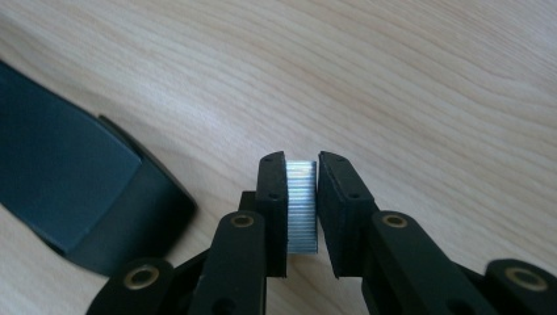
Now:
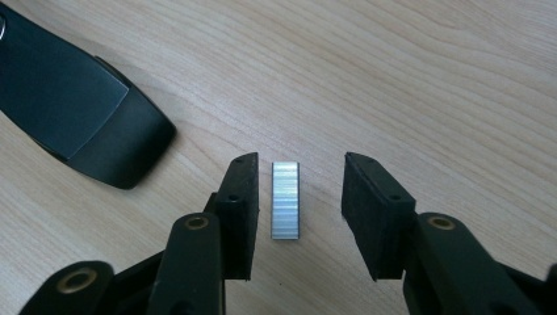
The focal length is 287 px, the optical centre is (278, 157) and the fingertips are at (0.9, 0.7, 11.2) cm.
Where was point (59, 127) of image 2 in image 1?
[59, 211]
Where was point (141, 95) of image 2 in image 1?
[154, 166]
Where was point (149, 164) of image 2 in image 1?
[166, 245]
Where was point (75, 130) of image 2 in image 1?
[77, 213]
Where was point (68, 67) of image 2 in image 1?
[68, 133]
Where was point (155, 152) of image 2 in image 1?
[173, 235]
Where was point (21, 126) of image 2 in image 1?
[16, 213]
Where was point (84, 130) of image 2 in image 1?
[88, 213]
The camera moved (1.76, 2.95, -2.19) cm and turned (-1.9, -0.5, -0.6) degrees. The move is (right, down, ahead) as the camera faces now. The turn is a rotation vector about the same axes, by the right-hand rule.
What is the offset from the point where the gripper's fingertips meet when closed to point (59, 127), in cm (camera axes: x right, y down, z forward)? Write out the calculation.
Match in image 1: (59, 211)
Lens distortion: small
With the camera's turn undone = (59, 211) rotated by (1.9, 0.5, 0.6) degrees = (64, 199)
Shift in y = 199 − 127 = 72 px
Pixels from centre = 199 − 157 = 42 px
Depth = (focal length × move down − pixels from centre × move ahead) ÷ shift = (287 × 2.95 − 42 × (-2.19)) ÷ 72 = (846.65 − (-91.98)) ÷ 72 = 938.63 ÷ 72 = 13.0 cm
Right of the camera = (x − centre x) × depth ÷ focal length = (59 − 278) × 13.0 ÷ 287 = -9.9 cm
Down from the camera = (y − centre y) × depth ÷ focal length = (127 − 157) × 13.0 ÷ 287 = -1.4 cm
From the fingertips = (right, down, depth) − fingertips = (-9.9, -1.4, 13.0) − (0.9, 0.7, 11.2) = (-10.8, -2.1, 1.8) cm
Between the fingers? no
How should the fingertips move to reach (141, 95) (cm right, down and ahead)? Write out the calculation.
Match in image 1: (154, 166)
Lens distortion: small
With the camera's turn undone = (154, 166) rotated by (1.9, 0.5, 0.6) degrees = (157, 155)
Shift in y = 155 − 95 = 60 px
Pixels from centre = 155 − 157 = -2 px
Depth = (focal length × move down − pixels from centre × move ahead) ÷ shift = (287 × 2.95 − (-2) × (-2.19)) ÷ 60 = (846.65 − 4.38) ÷ 60 = 842.27 ÷ 60 = 14.0 cm
Right of the camera = (x − centre x) × depth ÷ focal length = (141 − 278) × 14.0 ÷ 287 = -6.7 cm
Down from the camera = (y − centre y) × depth ÷ focal length = (95 − 157) × 14.0 ÷ 287 = -3.0 cm
From the fingertips = (right, down, depth) − fingertips = (-6.7, -3.0, 14.0) − (0.9, 0.7, 11.2) = (-7.6, -3.7, 2.8) cm
Between the fingers? no
